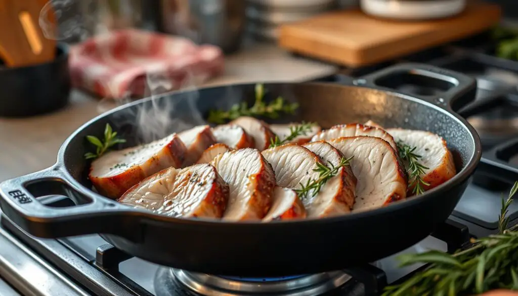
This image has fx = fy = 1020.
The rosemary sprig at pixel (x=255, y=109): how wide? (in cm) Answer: The rosemary sprig at pixel (x=255, y=109): about 2.8 cm.
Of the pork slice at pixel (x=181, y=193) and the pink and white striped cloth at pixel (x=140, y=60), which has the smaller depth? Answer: The pork slice.
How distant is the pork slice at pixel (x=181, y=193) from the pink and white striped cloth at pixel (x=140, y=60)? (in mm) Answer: About 552 mm apart.
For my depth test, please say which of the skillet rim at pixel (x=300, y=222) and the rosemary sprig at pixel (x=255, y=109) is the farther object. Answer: The rosemary sprig is the farther one.
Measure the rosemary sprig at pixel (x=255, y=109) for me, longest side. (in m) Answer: Roughly 0.081 m at its longest.
